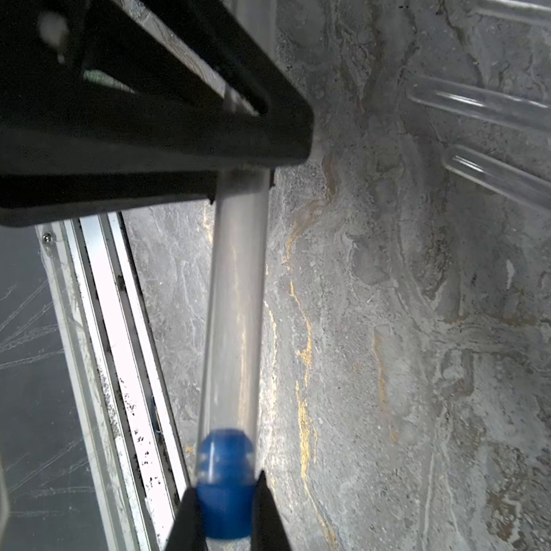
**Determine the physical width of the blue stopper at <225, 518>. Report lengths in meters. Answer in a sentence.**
The blue stopper at <225, 518> is roughly 0.014 m across.

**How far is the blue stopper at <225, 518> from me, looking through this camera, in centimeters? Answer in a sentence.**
The distance from the camera to the blue stopper at <225, 518> is 8.6 cm.

